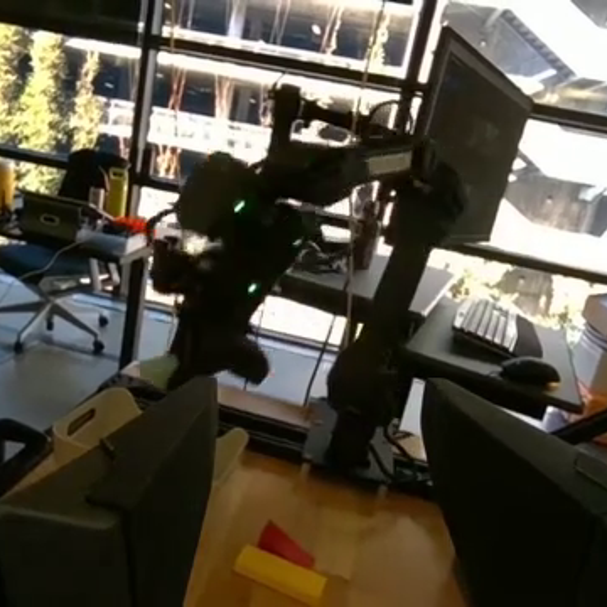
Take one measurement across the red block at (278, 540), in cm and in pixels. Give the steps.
Real span ≈ 5.8 cm
Opposite edges: (261, 533), (311, 554)
Apparent span = √((311 − 261)² + (554 − 533)²) = 54 px
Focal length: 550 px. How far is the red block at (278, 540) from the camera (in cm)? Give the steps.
Distance = focal length × real span / apparent span = 550 × 5.8 / 54 = 59.1 cm
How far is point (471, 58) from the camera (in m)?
1.009
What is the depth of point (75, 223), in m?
2.109
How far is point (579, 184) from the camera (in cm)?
327.0
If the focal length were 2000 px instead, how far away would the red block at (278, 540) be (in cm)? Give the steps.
Distance = focal length × real span / apparent span = 2000 × 5.8 / 54 = 214.8 cm
